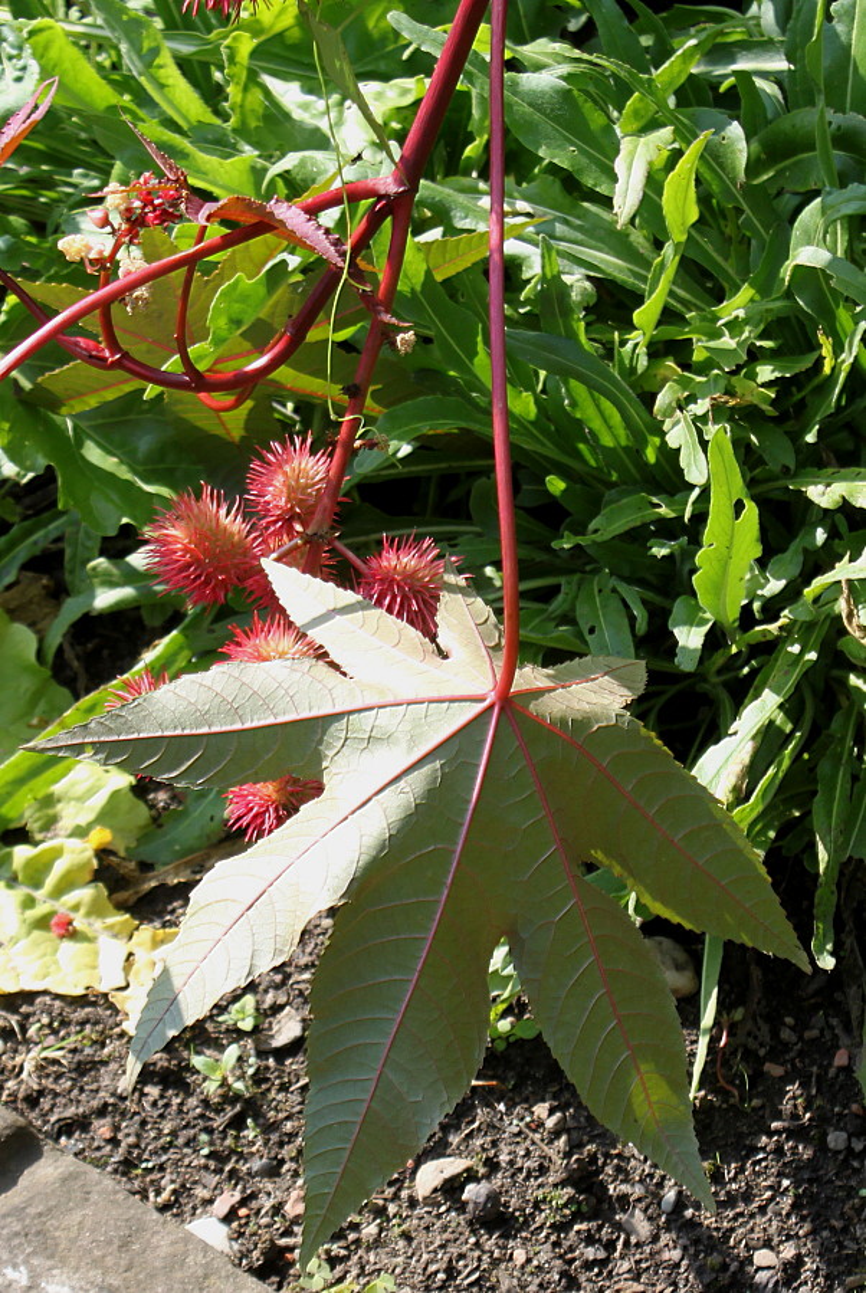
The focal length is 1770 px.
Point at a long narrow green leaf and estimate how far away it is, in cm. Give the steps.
Pixel: (727, 537)
Endpoints: (724, 627), (725, 432)
Apparent size = sqrt((725 - 724)^2 + (627 - 432)^2) = 195 px
Physical size: about 6.0 cm
Depth = focal length * physical size / apparent size = 1770 * 6.0 / 195 = 54.5 cm
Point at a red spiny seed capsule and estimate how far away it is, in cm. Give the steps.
Pixel: (202, 547)
Endpoints: (174, 501), (228, 596)
Apparent size = sqrt((228 - 174)^2 + (596 - 501)^2) = 109 px
Physical size: about 3.0 cm
Depth = focal length * physical size / apparent size = 1770 * 3.0 / 109 = 48.7 cm
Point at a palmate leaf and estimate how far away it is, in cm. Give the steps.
Pixel: (442, 873)
Endpoints: (160, 689), (684, 1052)
Apparent size = sqrt((684 - 160)^2 + (1052 - 689)^2) = 637 px
Physical size: about 15.3 cm
Depth = focal length * physical size / apparent size = 1770 * 15.3 / 637 = 42.5 cm
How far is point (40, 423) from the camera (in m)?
0.676
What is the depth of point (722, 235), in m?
0.653
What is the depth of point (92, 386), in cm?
62.4
